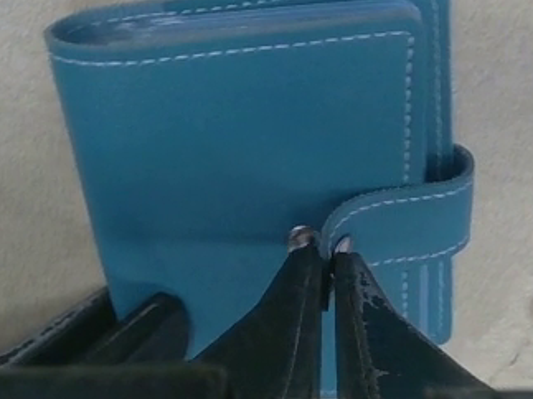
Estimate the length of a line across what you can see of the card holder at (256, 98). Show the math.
Real size ≈ 8.4 cm
Edges: (87, 198), (462, 149)
Apparent size = √((462 - 87)² + (198 - 149)²) = 378 px
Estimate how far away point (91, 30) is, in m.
0.141
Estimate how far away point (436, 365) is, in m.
0.086
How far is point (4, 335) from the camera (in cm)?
17.6
